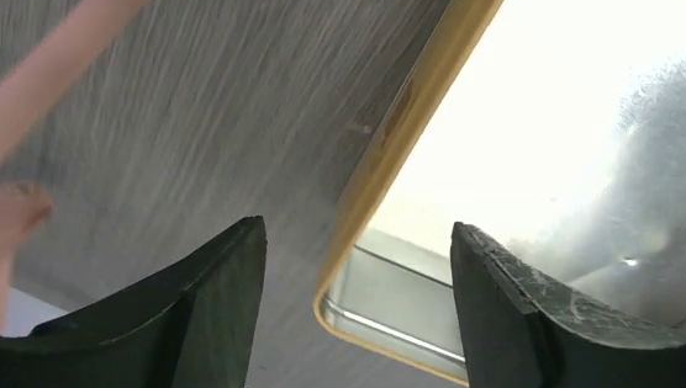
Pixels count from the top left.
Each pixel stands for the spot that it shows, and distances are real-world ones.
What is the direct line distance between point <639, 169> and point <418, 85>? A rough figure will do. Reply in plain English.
About 11 cm.
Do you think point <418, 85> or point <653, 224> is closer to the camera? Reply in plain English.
Point <418, 85> sits closer.
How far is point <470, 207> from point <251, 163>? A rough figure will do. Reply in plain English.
Straight line: 10 cm.
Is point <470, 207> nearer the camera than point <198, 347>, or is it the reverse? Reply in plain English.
Point <198, 347>, by the look of it.
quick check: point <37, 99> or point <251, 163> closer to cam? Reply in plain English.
Point <37, 99> sits closer.
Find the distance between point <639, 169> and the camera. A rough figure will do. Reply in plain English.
22 cm.
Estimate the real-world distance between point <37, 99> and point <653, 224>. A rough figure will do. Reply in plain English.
It's about 24 cm.
